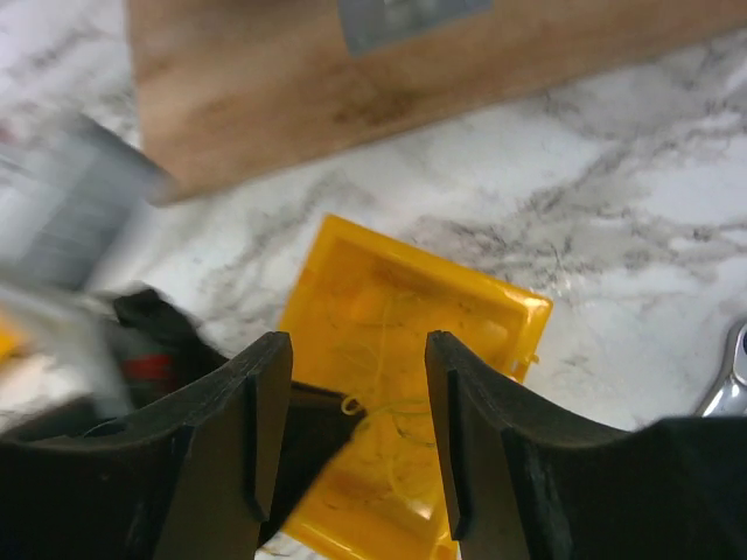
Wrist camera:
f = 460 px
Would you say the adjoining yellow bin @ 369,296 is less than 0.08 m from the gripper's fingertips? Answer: No.
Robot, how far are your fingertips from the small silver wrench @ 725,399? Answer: About 0.225 m straight-line.
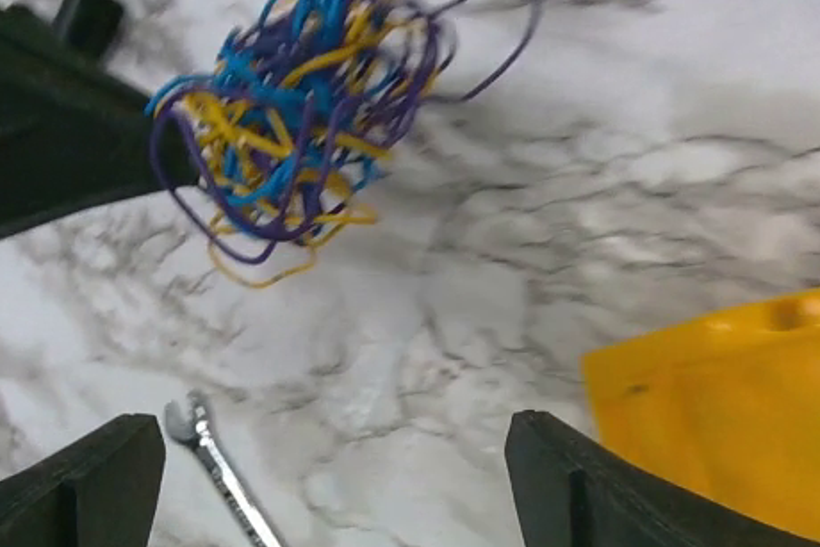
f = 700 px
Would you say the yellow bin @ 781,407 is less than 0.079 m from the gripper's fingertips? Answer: No.
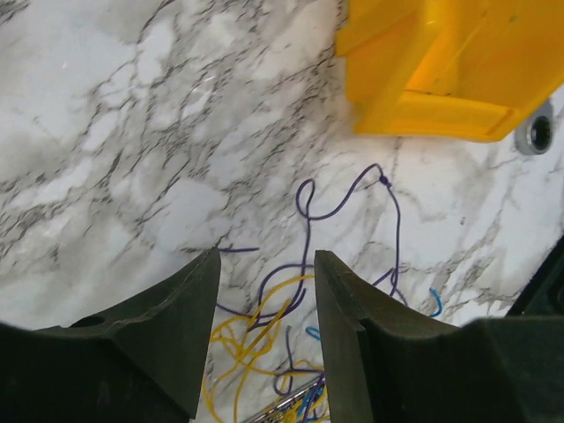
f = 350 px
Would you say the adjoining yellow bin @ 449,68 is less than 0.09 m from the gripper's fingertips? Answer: No.
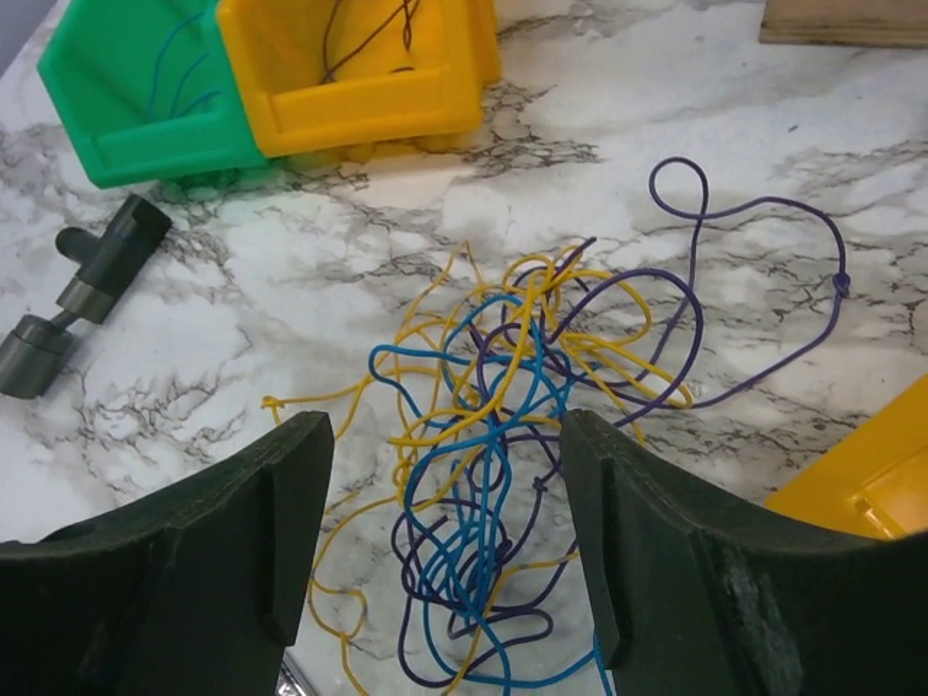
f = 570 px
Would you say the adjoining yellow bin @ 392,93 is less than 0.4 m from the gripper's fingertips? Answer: Yes.
